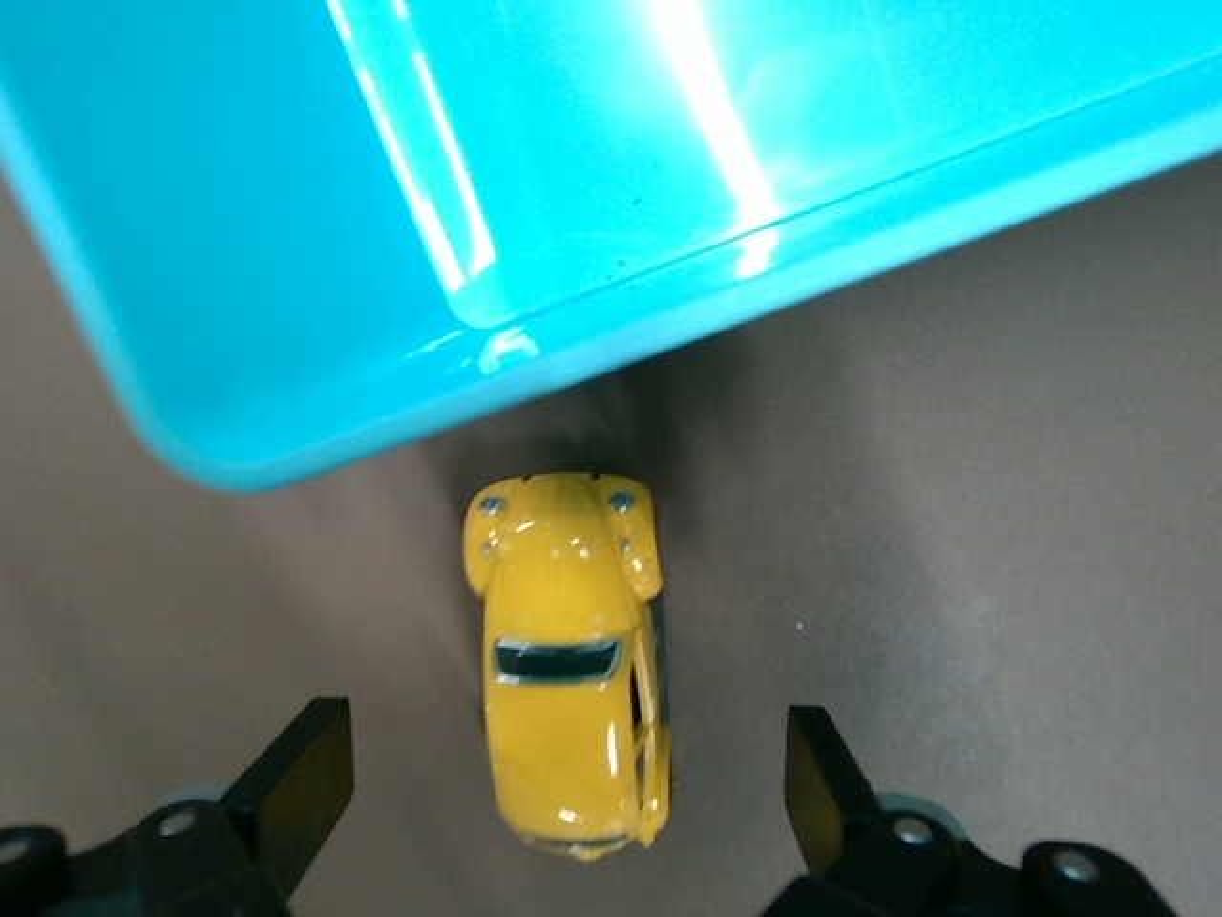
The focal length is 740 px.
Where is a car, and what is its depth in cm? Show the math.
Location: (568, 658)
Opposite edges: (551, 474), (598, 855)
Apparent size = sqrt((598 - 551)**2 + (855 - 474)**2) = 384 px
True size ~ 9.3 cm
Depth = focal length * true size / apparent size = 740 * 9.3 / 384 = 17.9 cm
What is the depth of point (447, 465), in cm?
19.4
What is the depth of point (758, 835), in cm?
21.4
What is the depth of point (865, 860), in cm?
9.9
